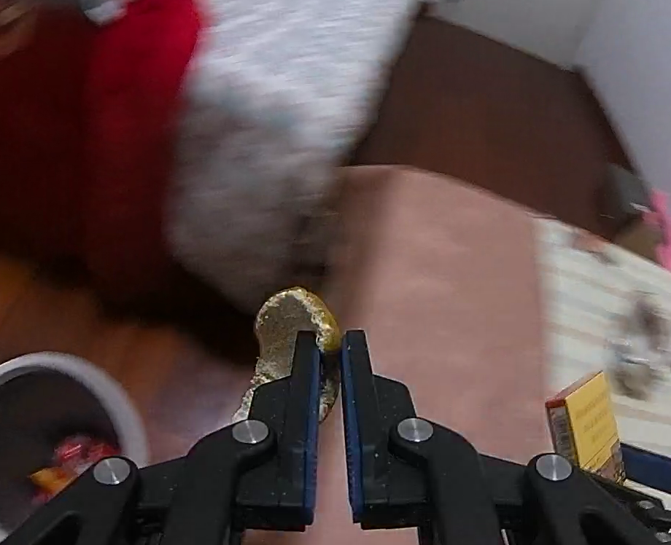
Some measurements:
Comparing the spot at pixel (161, 100) with the spot at pixel (310, 334), the nearer to the camera is the spot at pixel (310, 334).
The camera depth at the spot at pixel (36, 482) is 495 mm.
Looking through the camera, the spot at pixel (229, 27) is about 555 mm away.
The spot at pixel (517, 86) and the spot at pixel (310, 334) are 2160 mm apart.
The 3D distance between the spot at pixel (409, 126) and the spot at pixel (273, 290) comes to 966 mm.
The spot at pixel (273, 290) is at a depth of 657 mm.
The range from the camera to the spot at pixel (517, 86) is 1881 mm.
A string stretched from the spot at pixel (36, 482) to the spot at pixel (229, 27) would measure 729 mm.
